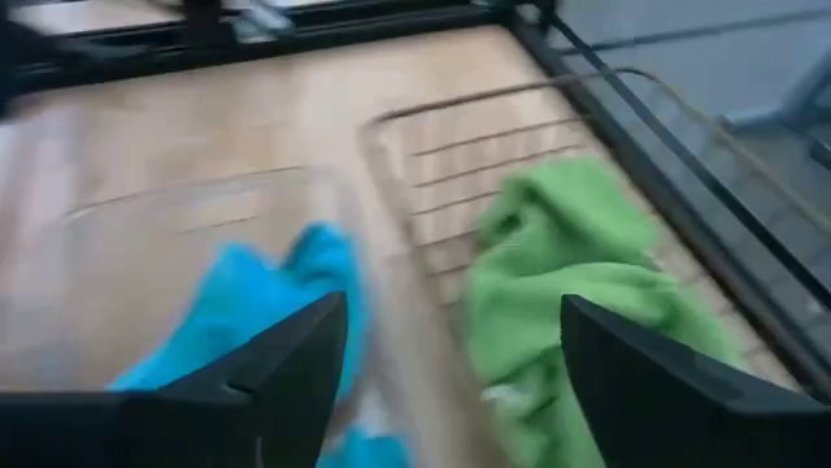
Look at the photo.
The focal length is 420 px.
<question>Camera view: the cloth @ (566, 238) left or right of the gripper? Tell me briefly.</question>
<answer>From what I can see, right.</answer>
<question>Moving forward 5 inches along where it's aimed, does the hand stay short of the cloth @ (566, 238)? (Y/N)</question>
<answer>Y</answer>
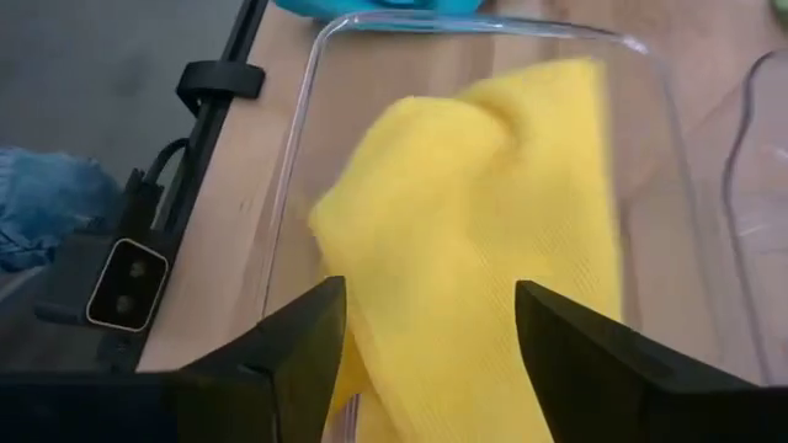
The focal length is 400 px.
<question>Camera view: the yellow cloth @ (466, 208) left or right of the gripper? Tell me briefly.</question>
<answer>From what I can see, right.</answer>
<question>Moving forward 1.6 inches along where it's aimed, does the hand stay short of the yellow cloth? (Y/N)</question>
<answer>Y</answer>
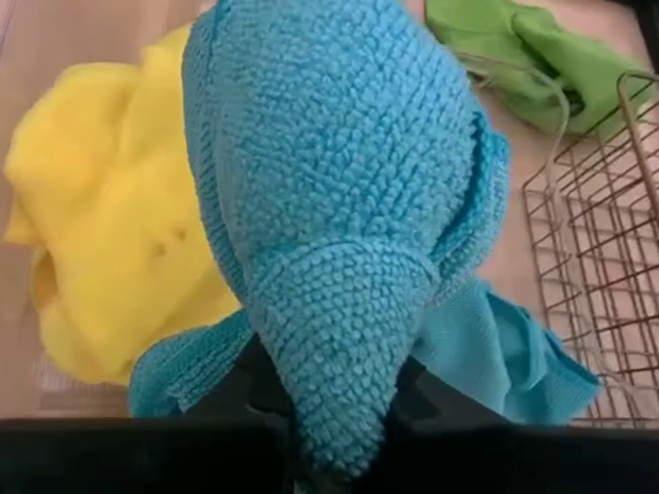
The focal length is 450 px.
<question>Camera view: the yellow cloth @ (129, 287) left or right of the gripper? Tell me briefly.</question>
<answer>From what I can see, left.</answer>
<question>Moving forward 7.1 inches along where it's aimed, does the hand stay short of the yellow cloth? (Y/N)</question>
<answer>N</answer>
